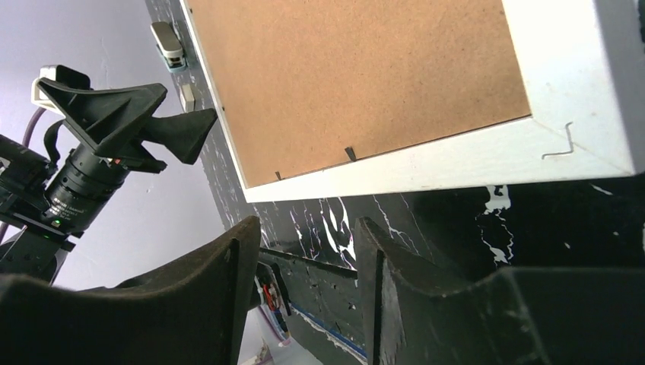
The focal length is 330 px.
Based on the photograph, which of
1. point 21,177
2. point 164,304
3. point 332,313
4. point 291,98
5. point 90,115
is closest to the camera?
point 164,304

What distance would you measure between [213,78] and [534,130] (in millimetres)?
314

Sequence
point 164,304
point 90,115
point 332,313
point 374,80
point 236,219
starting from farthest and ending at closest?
point 236,219
point 90,115
point 332,313
point 374,80
point 164,304

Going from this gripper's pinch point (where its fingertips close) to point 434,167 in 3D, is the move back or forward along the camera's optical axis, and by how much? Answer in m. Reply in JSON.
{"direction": "back", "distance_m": 0.042}

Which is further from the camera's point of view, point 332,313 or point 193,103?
point 193,103

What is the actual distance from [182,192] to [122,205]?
4.78 inches

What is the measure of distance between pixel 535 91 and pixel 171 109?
0.80 m

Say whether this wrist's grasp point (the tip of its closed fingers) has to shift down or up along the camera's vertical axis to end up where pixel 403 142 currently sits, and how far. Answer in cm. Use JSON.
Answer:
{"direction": "up", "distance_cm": 3.3}

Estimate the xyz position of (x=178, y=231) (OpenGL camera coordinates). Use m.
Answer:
(-0.321, -0.101, -0.730)

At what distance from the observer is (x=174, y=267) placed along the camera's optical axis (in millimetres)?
89

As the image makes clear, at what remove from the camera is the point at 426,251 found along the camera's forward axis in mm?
142

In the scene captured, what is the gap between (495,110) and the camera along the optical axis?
0.278 feet

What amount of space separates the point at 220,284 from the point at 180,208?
0.71 m

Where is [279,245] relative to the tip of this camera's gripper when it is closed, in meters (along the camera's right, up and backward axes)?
(-0.040, -0.048, -0.213)

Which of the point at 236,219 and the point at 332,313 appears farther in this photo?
the point at 236,219

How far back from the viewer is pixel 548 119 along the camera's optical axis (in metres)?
0.07

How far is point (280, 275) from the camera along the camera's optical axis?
40.5cm

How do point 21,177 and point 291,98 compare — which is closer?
point 291,98

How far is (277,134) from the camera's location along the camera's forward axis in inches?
9.06

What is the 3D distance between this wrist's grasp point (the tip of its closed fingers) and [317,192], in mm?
51

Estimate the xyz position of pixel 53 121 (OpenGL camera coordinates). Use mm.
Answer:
(-546, 131, -661)

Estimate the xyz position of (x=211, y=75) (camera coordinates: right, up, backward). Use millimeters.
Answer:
(-112, 111, -331)

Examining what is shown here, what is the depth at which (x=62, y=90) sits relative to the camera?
0.31 meters

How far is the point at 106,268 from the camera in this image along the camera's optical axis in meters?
0.67

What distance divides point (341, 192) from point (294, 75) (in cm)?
6.9

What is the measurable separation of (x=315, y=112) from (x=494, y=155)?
0.10 m

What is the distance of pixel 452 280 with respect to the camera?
0.253 ft
